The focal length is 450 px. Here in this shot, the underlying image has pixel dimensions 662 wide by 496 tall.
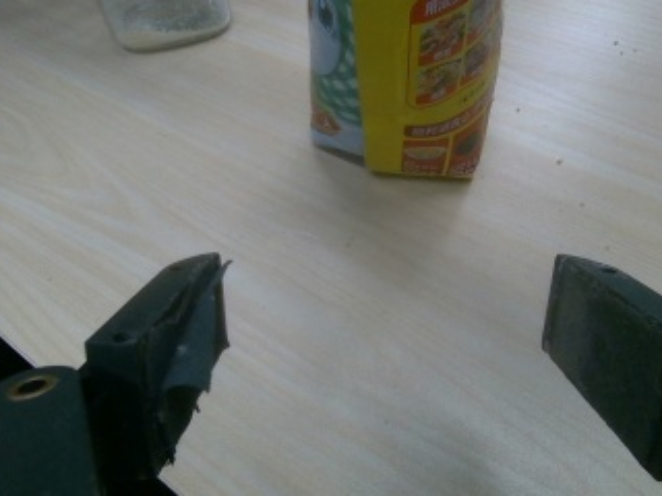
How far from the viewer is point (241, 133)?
8.68 inches

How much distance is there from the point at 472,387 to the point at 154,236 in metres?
0.134

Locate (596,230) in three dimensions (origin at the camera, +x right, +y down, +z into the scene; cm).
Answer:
(10.6, -0.7, 17.6)

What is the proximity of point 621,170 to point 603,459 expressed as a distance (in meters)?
0.128

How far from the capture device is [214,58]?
261 millimetres

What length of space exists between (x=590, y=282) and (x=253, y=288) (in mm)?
114

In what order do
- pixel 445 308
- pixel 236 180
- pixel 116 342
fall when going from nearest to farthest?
pixel 116 342 < pixel 445 308 < pixel 236 180

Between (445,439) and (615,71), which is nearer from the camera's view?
(445,439)

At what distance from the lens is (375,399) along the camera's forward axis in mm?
138

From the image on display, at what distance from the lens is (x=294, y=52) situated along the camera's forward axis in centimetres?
26.0

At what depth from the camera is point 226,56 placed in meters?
0.262

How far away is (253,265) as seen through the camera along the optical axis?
0.566 feet

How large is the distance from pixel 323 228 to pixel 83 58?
20.0 cm

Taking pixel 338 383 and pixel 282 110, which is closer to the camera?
pixel 338 383

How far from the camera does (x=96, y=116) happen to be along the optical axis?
0.771ft

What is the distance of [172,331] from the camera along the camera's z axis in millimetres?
74

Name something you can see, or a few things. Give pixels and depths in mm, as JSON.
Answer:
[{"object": "bag", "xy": [412, 83], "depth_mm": 146}]

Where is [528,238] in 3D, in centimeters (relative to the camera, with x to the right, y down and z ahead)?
(7.8, -0.4, 17.5)
